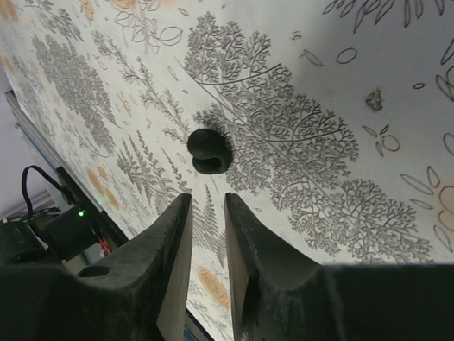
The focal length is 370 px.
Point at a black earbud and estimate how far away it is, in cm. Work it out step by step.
Pixel: (208, 147)
Edges: (189, 151), (231, 151)
Apparent size = 231 − 189 = 42 px
Physical size ≈ 2.1 cm
Depth = focal length × physical size / apparent size = 370 × 2.1 / 42 = 18.5 cm
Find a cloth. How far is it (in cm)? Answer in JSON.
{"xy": [368, 56], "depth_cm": 10.5}
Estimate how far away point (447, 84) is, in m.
0.092
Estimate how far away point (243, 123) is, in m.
0.165
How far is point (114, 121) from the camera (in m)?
0.292
